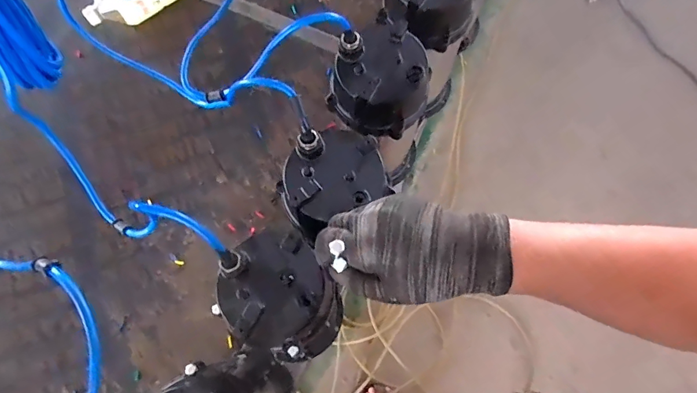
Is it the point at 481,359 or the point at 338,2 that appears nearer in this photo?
the point at 338,2

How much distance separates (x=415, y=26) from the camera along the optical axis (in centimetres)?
55.5

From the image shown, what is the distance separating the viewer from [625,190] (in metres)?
1.675

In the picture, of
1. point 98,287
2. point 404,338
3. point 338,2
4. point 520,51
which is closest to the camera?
point 98,287

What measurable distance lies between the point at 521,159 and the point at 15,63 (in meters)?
1.776

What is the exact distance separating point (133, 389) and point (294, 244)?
39.3 centimetres

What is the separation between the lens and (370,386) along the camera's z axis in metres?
1.319

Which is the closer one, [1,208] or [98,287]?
[98,287]

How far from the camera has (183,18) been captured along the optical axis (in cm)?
82.1

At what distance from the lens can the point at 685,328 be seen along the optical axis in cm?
35.5

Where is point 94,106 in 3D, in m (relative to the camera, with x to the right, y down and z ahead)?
(-0.468, -0.165, 0.775)

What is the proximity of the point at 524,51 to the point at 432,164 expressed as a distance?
24.33 inches

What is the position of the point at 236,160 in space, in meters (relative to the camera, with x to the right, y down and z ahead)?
(-0.198, -0.064, 0.748)

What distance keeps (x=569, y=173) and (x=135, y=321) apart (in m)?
1.631

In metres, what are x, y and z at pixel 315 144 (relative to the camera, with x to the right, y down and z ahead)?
(-0.036, -0.056, 0.467)

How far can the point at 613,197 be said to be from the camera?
1701 millimetres

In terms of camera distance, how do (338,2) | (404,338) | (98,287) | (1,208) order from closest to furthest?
(98,287)
(1,208)
(338,2)
(404,338)

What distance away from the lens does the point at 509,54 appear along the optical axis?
1.783 m

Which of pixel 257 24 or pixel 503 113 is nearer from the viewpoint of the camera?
pixel 257 24

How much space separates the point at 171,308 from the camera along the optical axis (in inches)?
25.92

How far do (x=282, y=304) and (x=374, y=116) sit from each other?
0.246 m

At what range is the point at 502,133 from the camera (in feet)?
6.142

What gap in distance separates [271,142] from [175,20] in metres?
0.324
